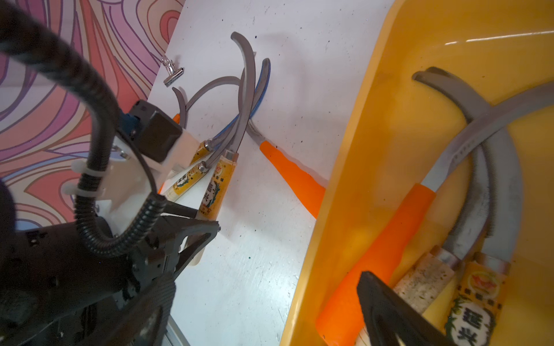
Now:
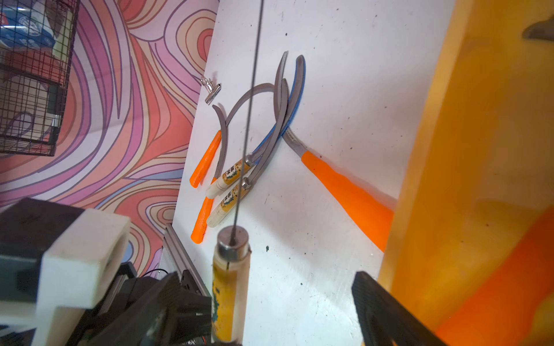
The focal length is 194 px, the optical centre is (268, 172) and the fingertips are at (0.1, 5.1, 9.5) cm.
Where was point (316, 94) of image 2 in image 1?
[277, 94]
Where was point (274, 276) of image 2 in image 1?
[223, 254]
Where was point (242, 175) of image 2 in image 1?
[200, 159]
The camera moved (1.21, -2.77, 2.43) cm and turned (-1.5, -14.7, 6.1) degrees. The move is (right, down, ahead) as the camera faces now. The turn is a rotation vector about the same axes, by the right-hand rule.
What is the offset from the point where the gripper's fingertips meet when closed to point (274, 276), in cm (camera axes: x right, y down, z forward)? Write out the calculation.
Same point in image 1: (223, 254)
Lens distortion: small
With the camera's turn undone = (223, 254) rotated by (1.5, 14.7, -6.1) degrees = (282, 248)
Shift in y = 248 - 276 = -28 px
Pixels from centre = 248 - 172 = 76 px
Depth = (focal length * move down - pixels from centre * move ahead) / shift = (194 * (-2.77) - 76 * 2.43) / (-28) = (-537.38 - 184.68) / (-28) = -722.06 / (-28) = 25.8 cm
Right of the camera ~ 0.7 cm
Down from the camera ~ 12.8 cm
Offset = (right, down, depth) - fingertips = (0.7, 12.8, 25.8) - (0.1, 5.1, 9.5) = (0.6, 7.7, 16.3) cm
Would the fingertips close on that exact spot? no
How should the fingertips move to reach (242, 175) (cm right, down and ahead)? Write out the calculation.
Same point in image 1: (200, 159)
Lens distortion: small
With the camera's turn undone = (200, 159) rotated by (1.5, 14.7, -6.1) degrees = (251, 159)
Shift in y = 159 - 175 = -16 px
Pixels from centre = 159 - 172 = -13 px
Depth = (focal length * move down - pixels from centre * move ahead) / shift = (194 * (-2.77) - (-13) * 2.43) / (-16) = (-537.38 - (-31.59)) / (-16) = -505.79 / (-16) = 31.6 cm
Right of the camera = (x - centre x) * depth / focal length = (242 - 268) * 31.6 / 194 = -4.2 cm
Down from the camera = (y - centre y) * depth / focal length = (175 - 172) * 31.6 / 194 = 0.5 cm
Offset = (right, down, depth) - fingertips = (-4.2, 0.5, 31.6) - (0.1, 5.1, 9.5) = (-4.3, -4.6, 22.1) cm
Would the fingertips close on that exact spot? no
